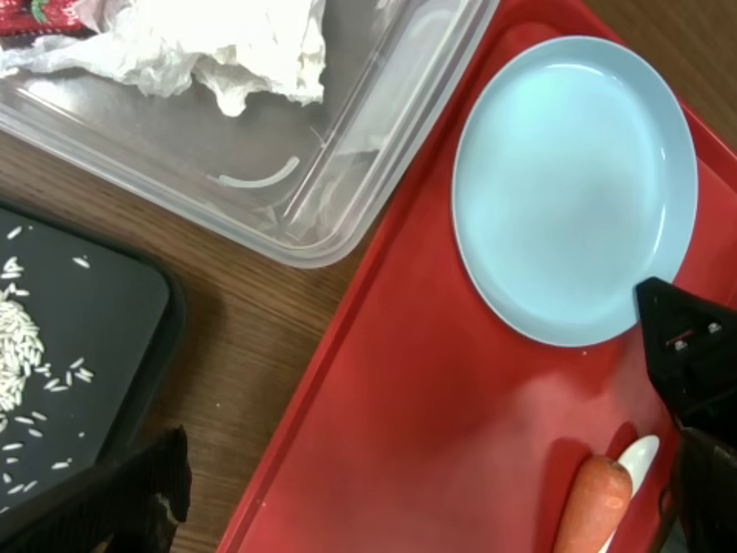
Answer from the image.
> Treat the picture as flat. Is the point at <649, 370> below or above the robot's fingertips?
above
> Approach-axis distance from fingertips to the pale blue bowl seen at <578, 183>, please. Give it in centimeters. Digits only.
24.3
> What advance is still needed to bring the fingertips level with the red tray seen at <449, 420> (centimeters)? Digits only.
16.6
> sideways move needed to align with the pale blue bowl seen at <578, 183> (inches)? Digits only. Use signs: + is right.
3.6
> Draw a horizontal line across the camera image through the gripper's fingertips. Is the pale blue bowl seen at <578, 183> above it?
yes
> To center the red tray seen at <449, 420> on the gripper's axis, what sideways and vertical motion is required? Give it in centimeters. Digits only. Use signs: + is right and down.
(1.0, 14.1)
